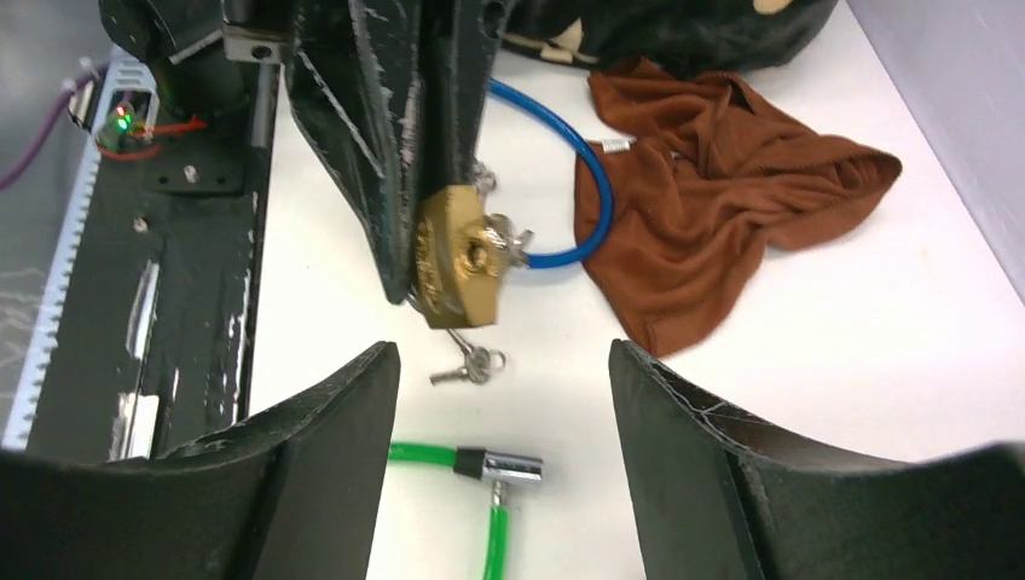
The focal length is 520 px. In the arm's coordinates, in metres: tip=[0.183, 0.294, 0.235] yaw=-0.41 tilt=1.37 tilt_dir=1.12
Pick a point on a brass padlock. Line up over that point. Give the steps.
Brass padlock: pixel (461, 248)
Spot straight below the gripper: (443, 469)
Gap right in the picture ≈ -0.016 m, ignoring height (the point only appears right of the landing spot because of the viewpoint)
Gap up in the picture ≈ 0.015 m
Picture right, in the arm's axes = (cos(yaw), sin(yaw)) = (cos(-0.41), sin(-0.41)) = (0.917, -0.399)
Picture up, in the arm's axes = (-sin(yaw), cos(yaw)) = (0.399, 0.917)
Move = gap right × picture right + gap up × picture up = -0.016 × (0.917, -0.399) + 0.015 × (0.399, 0.917) = (-0.009, 0.020) m
New position = tip + move = (0.183, 0.294) + (-0.009, 0.020) = (0.174, 0.314) m
Length of the move = √((-0.009)² + 0.020²) = 0.022 m
Lined up before moving (within 0.02 m)? 0.022 ≥ 0.02, so no
